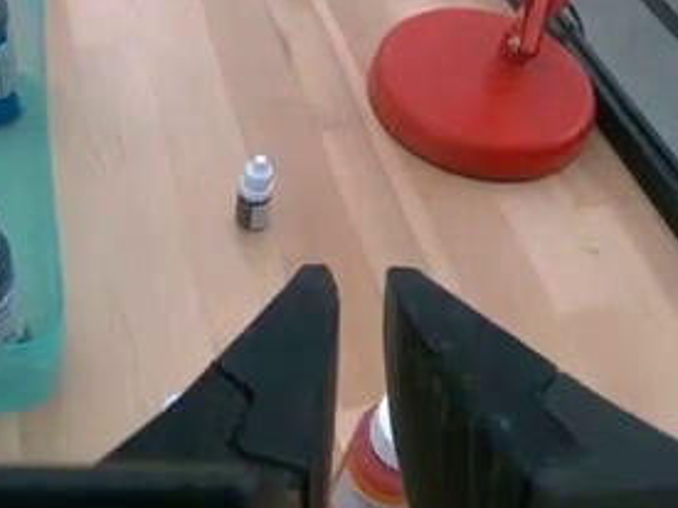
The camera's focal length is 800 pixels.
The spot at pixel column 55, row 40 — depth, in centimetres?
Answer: 51.5
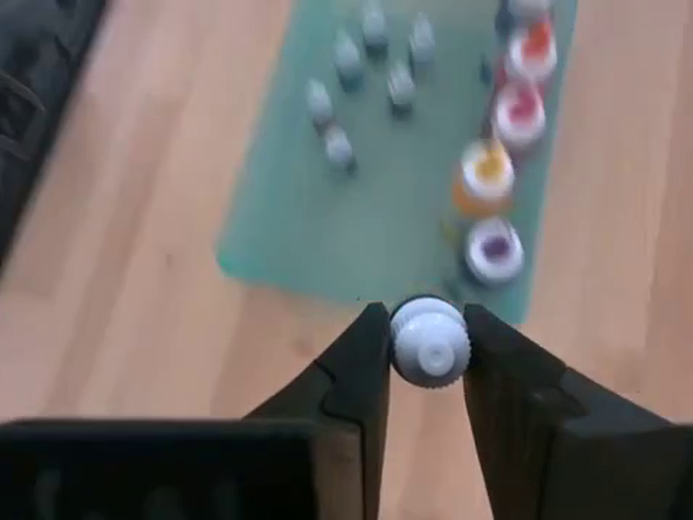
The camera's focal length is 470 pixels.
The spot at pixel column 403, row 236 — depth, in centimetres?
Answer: 34.1
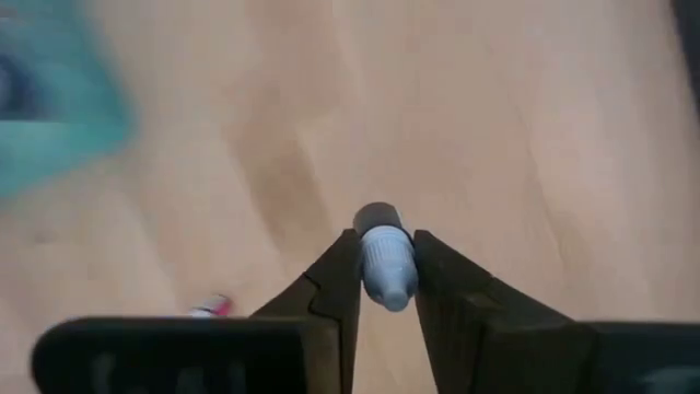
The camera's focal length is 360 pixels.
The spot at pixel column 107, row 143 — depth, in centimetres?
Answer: 25.7
